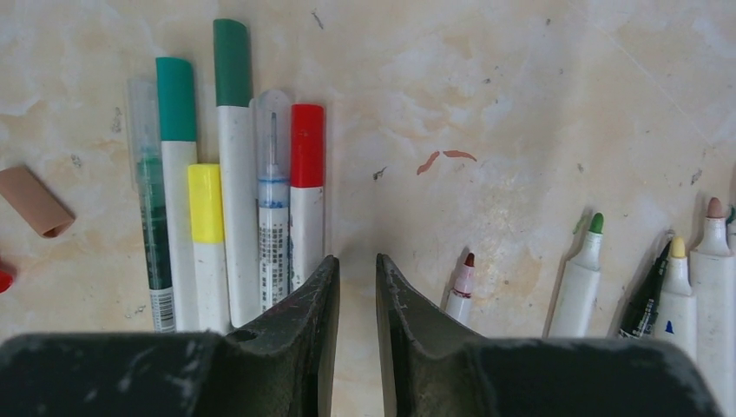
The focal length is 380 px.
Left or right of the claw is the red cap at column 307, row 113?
left
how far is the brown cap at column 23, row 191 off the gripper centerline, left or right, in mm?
left: 137mm
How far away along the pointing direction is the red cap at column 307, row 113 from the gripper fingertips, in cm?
about 3.6cm
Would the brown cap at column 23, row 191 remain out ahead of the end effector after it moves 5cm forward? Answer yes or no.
no
